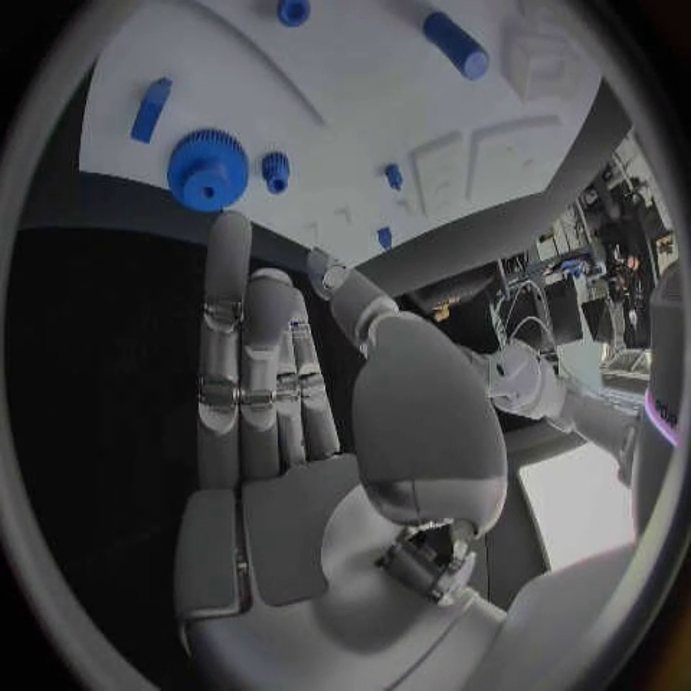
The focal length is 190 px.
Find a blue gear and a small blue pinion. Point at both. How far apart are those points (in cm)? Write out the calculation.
Blue gear: at (206, 169), depth ≈ 8.9 cm
Small blue pinion: at (275, 172), depth ≈ 11.6 cm
Offset in the image plane ≈ 4.2 cm
Depth offset = 11.6 - 8.9 = 2.7 cm
Total distance = √(offset in the image plane² + depth offset²) = √(4.2² + 2.7²) = 5.0 cm
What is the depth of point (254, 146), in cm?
10.6
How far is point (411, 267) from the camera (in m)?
0.460
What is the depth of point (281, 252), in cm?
26.2
